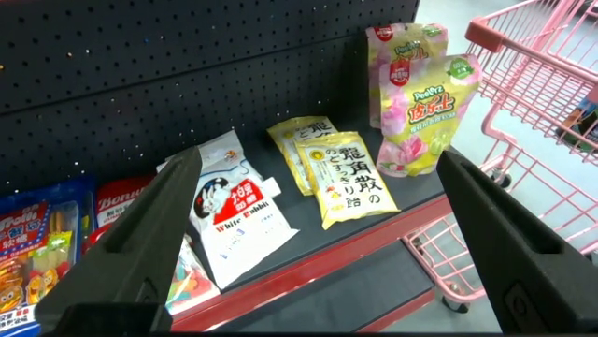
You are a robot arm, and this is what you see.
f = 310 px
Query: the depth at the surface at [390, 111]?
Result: approximately 18.9 inches
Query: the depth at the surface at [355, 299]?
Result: approximately 31.9 inches
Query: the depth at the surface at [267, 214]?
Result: approximately 18.5 inches
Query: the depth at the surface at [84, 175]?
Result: approximately 20.6 inches
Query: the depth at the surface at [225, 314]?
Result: approximately 16.8 inches
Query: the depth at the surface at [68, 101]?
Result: approximately 17.4 inches
